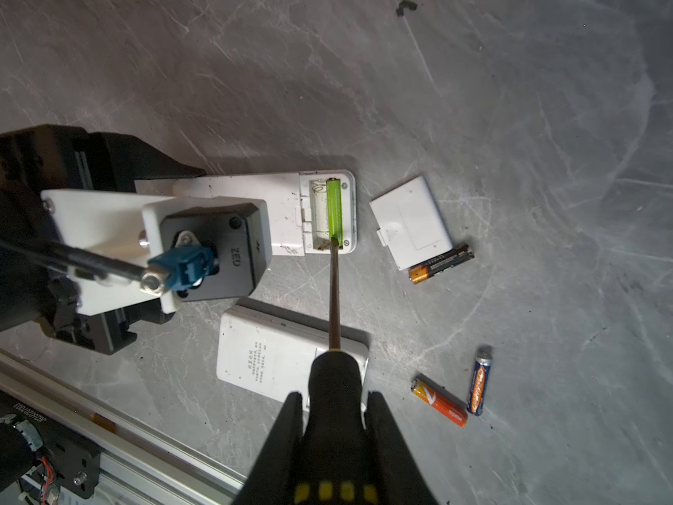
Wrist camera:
Looking through the camera, the spot at (197, 450) is about 0.288 m away.
The range from the camera to the spot at (15, 390) is 0.339 m.
In the comparison between the spot at (501, 46) and the spot at (82, 154), the closer to the camera is the spot at (82, 154).
In this image, the depth of the spot at (320, 110) is roughly 0.195 m.
The camera is separated from the spot at (425, 276) by 0.193 m.
Measured from the camera, the spot at (419, 247) is 0.194 m away.
Taking depth into account, the spot at (197, 450) and the spot at (501, 46) are 0.401 m apart.
